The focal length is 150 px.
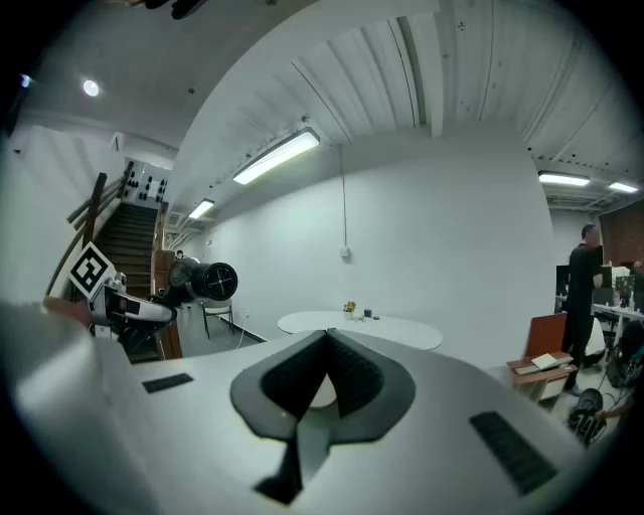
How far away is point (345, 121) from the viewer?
1.217 metres

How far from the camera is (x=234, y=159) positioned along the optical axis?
166.3cm

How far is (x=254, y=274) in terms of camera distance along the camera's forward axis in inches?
85.81

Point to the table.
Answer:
(363, 330)

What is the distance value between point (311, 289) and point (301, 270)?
9.75 inches

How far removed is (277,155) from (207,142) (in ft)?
3.287

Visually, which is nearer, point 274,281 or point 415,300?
point 415,300

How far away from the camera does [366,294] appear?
1294mm

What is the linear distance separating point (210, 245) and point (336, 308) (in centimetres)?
358.4

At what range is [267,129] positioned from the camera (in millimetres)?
1267

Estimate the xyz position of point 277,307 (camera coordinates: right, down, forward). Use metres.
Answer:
(-0.609, 0.671, 1.870)

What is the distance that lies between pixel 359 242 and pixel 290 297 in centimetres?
103.3

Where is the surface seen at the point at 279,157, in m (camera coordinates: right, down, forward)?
(-0.425, -0.930, 1.264)

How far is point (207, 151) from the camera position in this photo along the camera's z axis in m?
1.411

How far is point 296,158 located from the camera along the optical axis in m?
1.750

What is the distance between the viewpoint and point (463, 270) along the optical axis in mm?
906

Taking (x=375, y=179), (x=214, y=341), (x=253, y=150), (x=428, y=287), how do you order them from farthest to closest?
(x=214, y=341), (x=253, y=150), (x=375, y=179), (x=428, y=287)

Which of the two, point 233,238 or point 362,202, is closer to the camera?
point 362,202
